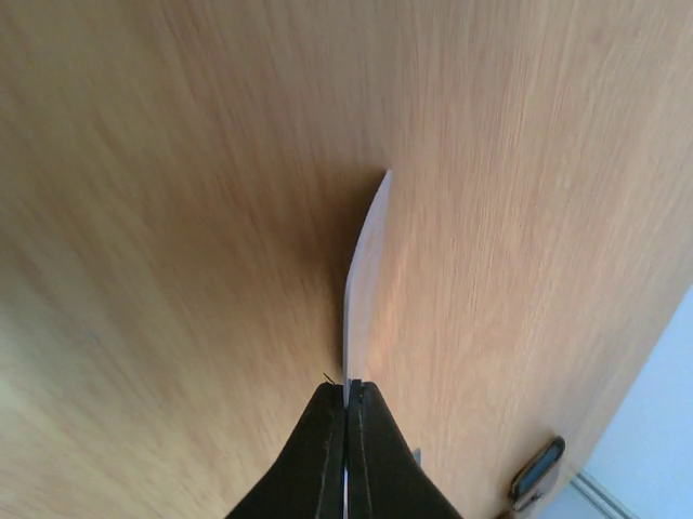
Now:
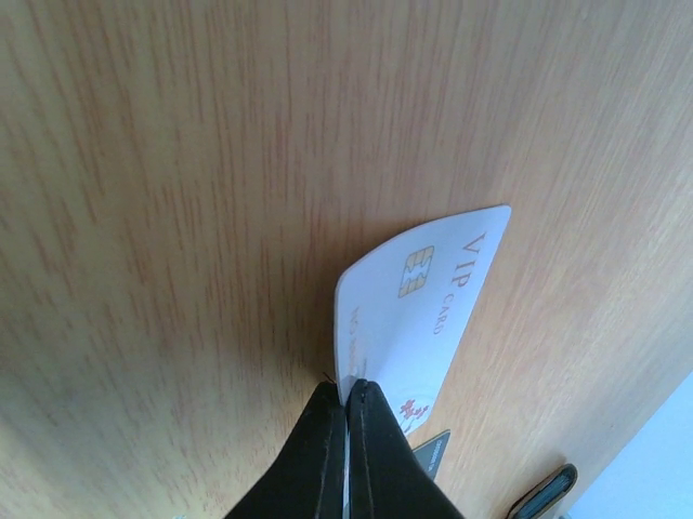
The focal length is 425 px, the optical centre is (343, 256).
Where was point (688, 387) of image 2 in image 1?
[661, 346]
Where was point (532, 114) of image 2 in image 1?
[399, 287]
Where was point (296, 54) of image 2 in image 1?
[250, 335]
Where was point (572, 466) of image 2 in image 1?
[560, 438]
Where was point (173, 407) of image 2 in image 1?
[220, 492]
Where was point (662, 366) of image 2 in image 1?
[619, 342]
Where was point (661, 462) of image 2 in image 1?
[652, 413]
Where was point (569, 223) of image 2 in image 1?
[458, 313]
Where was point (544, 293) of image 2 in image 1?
[459, 351]
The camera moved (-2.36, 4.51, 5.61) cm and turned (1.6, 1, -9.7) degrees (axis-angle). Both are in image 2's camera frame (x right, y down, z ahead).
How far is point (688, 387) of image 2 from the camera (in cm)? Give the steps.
Same point in image 1: (661, 346)
Lens distortion: small
Corrected for the turn = (661, 346) rotated by (-1.6, -1, 9.7) degrees = (632, 409)
Shift in x = 632 - 688 = -56 px
Pixels from centre = 632 - 343 = 289 px
Depth = (focal length * move right - pixels from centre * move ahead) / shift = (425 * (-2.36) - 289 * 5.61) / (-56) = (-1003 - 1621.29) / (-56) = -2624.29 / (-56) = 46.9 cm
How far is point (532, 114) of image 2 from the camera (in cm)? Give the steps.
Same point in image 1: (399, 287)
Lens distortion: small
Corrected for the turn = (399, 287) rotated by (-1.6, -1, 9.7) degrees = (385, 307)
Shift in y = 307 - 114 = 193 px
Pixels from centre = 307 - 256 = 51 px
Depth = (focal length * move down - pixels from centre * move ahead) / shift = (425 * 4.51 - 51 * 5.61) / 193 = (1916.75 - 286.11) / 193 = 1630.64 / 193 = 8.4 cm
